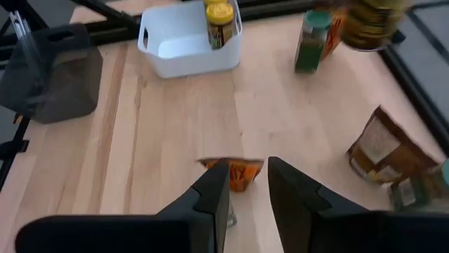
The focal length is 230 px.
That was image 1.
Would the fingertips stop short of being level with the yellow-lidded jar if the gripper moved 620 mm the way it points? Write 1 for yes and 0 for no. 0
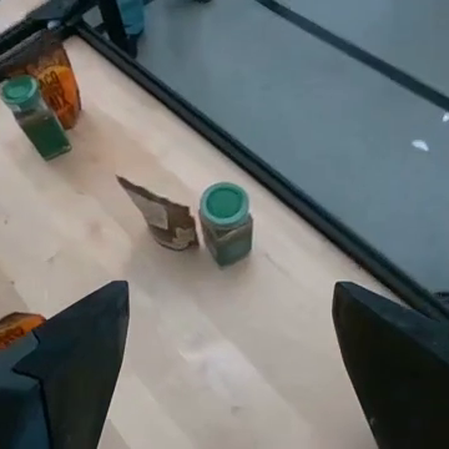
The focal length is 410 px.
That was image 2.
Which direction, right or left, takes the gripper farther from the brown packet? right
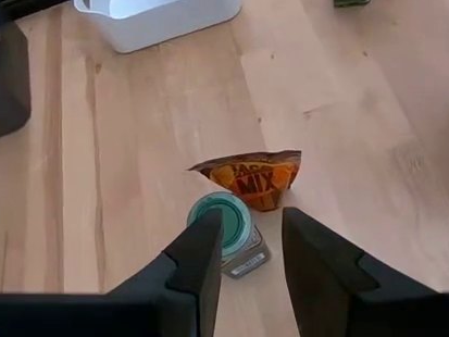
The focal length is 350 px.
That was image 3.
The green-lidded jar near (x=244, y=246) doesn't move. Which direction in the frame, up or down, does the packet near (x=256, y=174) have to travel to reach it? down
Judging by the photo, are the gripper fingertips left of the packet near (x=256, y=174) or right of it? left
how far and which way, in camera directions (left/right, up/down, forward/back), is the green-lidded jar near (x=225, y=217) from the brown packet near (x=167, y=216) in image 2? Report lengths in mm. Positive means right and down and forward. [54, 2, -33]
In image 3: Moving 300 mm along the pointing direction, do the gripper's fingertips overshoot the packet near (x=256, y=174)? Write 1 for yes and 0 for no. 1
